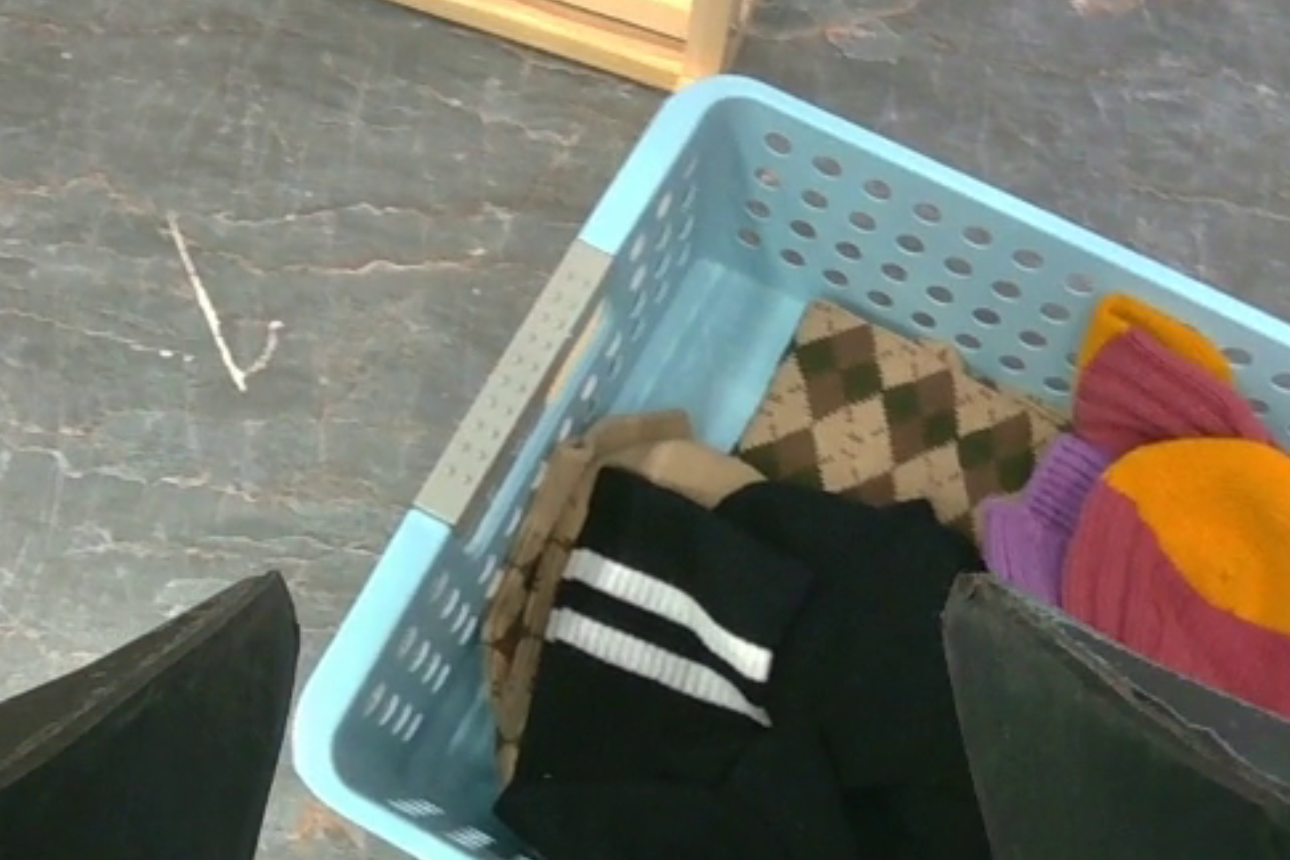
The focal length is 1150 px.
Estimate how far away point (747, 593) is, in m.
0.308
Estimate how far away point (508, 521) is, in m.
0.304
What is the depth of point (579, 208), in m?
0.384
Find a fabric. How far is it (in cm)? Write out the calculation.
Pixel: (882, 426)
Edges: (872, 501), (931, 342)
Span in the image = √((931 - 872)² + (501 - 342)²) = 170 px
Actual span ≈ 5.3 cm
Distance from the camera = focal length · actual span / span in the image = 1150 · 5.3 / 170 = 35.9 cm
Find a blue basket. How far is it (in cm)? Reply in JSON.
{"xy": [773, 211], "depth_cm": 33.9}
